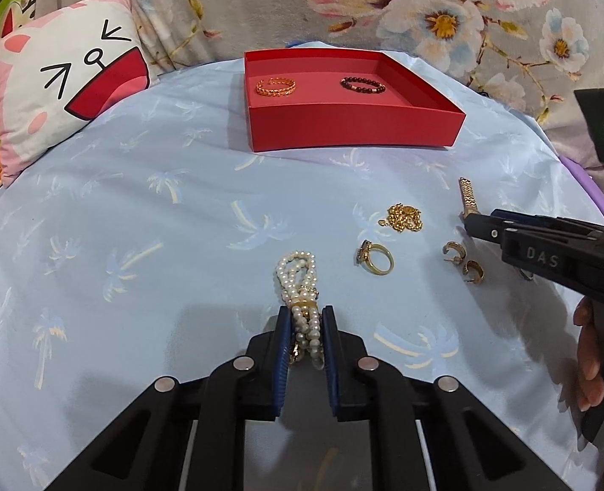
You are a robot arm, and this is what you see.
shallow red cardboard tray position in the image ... (354,129)
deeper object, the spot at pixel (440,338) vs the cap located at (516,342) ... not in this picture
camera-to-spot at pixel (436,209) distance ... 19.8 centimeters
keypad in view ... no
